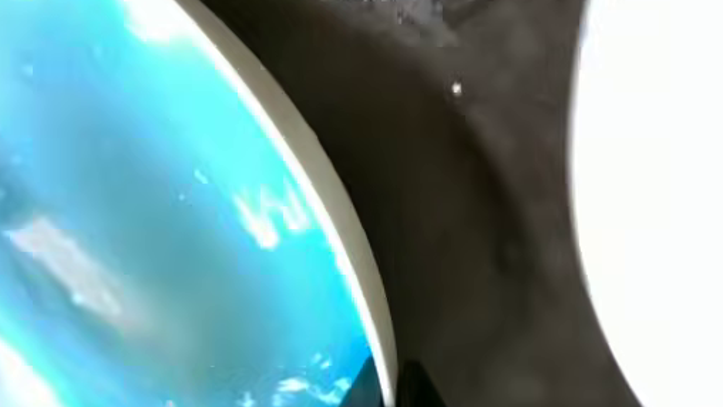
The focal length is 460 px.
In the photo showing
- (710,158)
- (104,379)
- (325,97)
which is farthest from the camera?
(104,379)

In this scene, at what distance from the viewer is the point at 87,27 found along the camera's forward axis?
0.098 m

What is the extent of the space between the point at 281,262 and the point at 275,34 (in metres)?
0.049

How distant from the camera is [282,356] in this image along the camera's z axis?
0.354 feet

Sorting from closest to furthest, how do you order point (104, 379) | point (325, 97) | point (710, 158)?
point (710, 158)
point (325, 97)
point (104, 379)

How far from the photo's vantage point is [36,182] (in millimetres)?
119

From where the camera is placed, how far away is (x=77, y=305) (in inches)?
5.00

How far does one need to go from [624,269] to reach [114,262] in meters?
0.119

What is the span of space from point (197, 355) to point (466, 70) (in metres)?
0.094

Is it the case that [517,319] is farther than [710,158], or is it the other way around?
[517,319]

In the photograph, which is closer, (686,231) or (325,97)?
(686,231)

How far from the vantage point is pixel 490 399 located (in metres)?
0.112

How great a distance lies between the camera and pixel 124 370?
12.8 cm

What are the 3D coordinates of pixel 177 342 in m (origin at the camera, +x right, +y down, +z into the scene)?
(-0.047, 0.035, 0.120)

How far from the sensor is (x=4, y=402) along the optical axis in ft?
0.453

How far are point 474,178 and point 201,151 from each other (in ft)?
0.189

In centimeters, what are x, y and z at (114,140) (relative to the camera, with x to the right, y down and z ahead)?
(-5.5, -1.4, 10.7)

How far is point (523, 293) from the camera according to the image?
0.101 meters

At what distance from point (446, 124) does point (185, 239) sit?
0.065 m

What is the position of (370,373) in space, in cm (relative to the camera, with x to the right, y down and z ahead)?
(0.2, 3.1, 8.3)

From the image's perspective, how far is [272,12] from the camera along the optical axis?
0.100m
